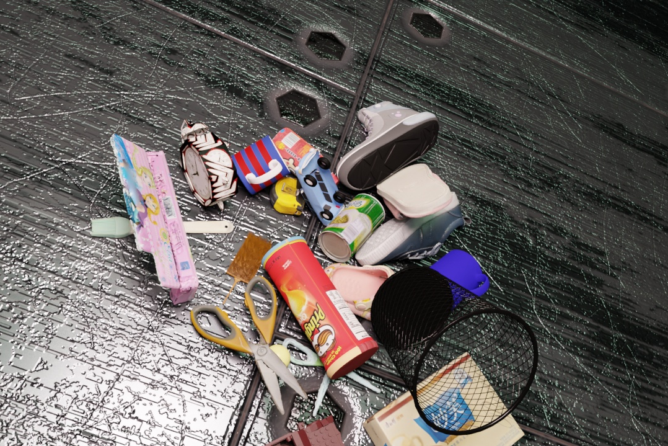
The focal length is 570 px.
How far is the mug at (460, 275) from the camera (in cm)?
98.7
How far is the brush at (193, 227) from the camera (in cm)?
91.0
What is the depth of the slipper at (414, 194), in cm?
99.7
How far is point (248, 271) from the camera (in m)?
0.907
